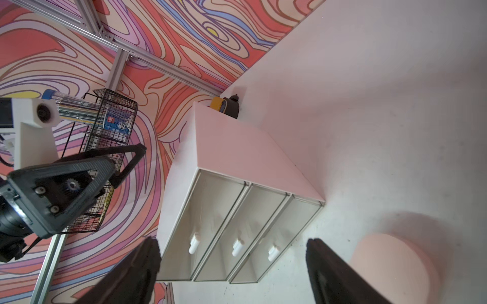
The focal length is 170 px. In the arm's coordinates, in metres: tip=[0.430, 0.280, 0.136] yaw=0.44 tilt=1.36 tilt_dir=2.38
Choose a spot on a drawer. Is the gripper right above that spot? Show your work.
Drawer: at (300, 210)
Going straight down, the gripper lands at: (361, 267)
Offset right in the image ≈ -0.028 m
Offset up in the image ≈ 0.050 m
Image right, in the arm's axes = (cos(yaw), sin(yaw)) = (cos(0.44), sin(0.44)) = (0.905, 0.426)
Image up, in the arm's axes = (-sin(yaw), cos(yaw)) = (-0.426, 0.905)
Move = offset right · image right + offset up · image up = -0.028 · (0.905, 0.426) + 0.050 · (-0.426, 0.905) = (-0.047, 0.033) m
Goal = tip + move = (0.430, 0.280) + (-0.047, 0.033) = (0.383, 0.313) m
Distance to move = √((-0.047)² + 0.033²) = 0.057 m
Lined up (within 0.02 m)? 0.057 ≥ 0.02, so no
